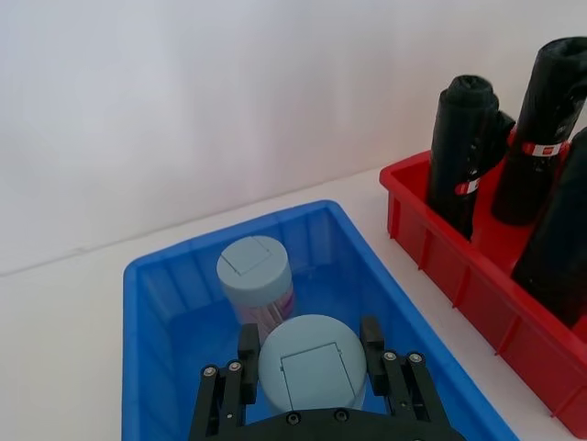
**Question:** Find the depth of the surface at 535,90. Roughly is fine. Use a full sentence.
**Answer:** The camera sees the surface at 535,90 at a depth of 27cm.

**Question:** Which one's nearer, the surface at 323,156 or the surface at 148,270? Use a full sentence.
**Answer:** Measured from the camera, the closer of the surface at 323,156 and the surface at 148,270 is the surface at 148,270.

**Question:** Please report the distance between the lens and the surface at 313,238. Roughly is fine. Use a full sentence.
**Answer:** Looking through the camera, the surface at 313,238 is about 31cm away.

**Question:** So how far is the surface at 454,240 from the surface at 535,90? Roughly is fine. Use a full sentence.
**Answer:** Measured point to point, the surface at 454,240 and the surface at 535,90 are 13cm apart.

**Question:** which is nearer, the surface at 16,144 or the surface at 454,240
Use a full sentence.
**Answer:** In this photo, of the surface at 16,144 and the surface at 454,240, the one closer to the camera is the surface at 454,240.

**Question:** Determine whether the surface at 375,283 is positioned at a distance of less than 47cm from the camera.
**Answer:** yes

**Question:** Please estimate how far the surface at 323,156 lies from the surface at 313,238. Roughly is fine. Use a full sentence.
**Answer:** Measured in 3D, the distance from the surface at 323,156 to the surface at 313,238 is 14cm.

